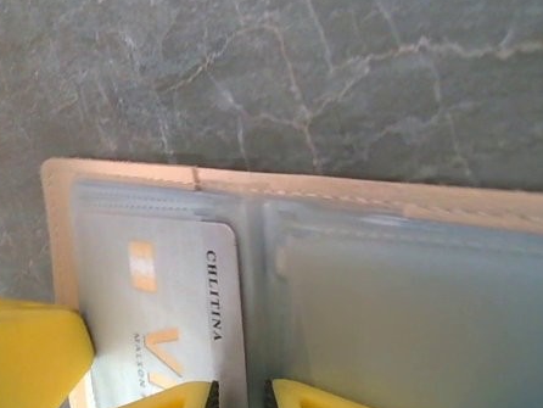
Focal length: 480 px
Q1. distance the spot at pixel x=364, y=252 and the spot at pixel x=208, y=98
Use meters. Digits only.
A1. 0.042

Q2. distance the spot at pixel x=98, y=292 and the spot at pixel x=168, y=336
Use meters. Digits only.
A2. 0.028

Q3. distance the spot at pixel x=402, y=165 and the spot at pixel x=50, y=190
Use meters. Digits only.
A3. 0.101

